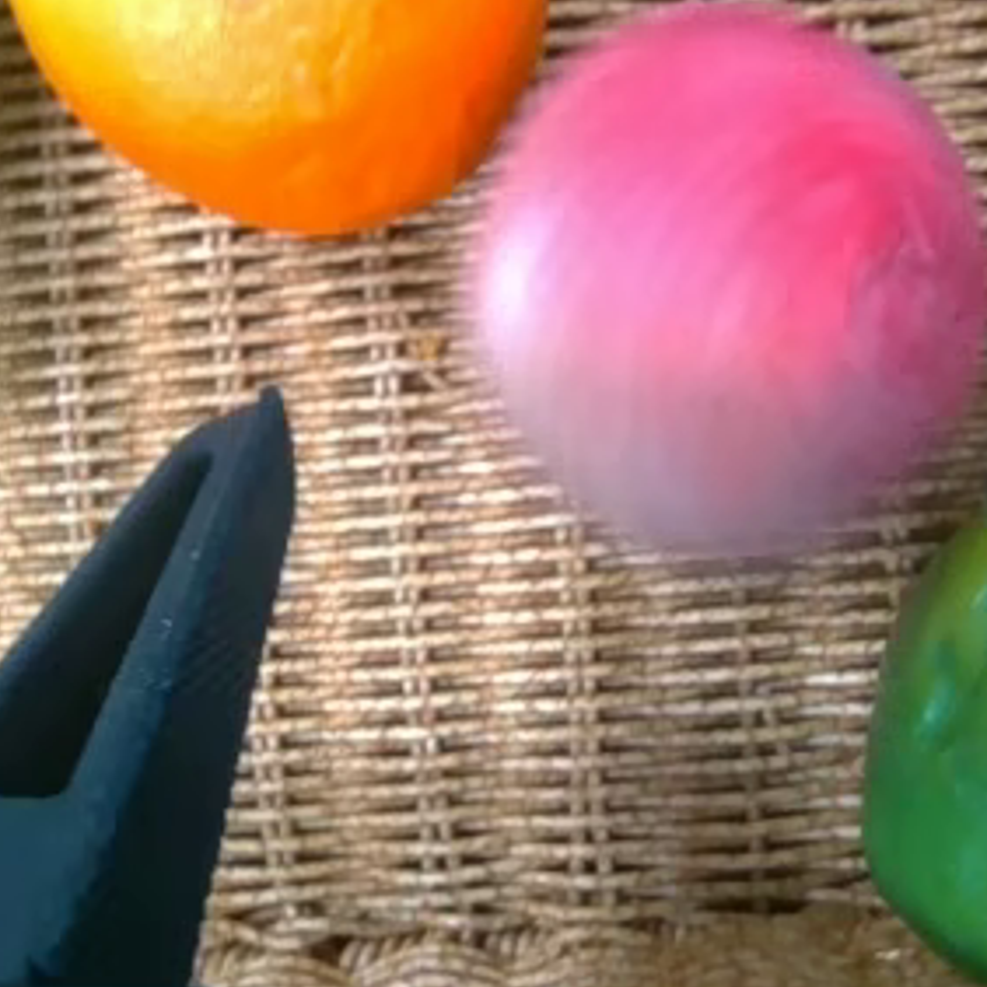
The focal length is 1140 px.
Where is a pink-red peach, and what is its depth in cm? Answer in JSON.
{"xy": [736, 271], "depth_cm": 13.5}
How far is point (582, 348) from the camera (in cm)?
14.0
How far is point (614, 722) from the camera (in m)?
0.195
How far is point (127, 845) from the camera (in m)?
0.084
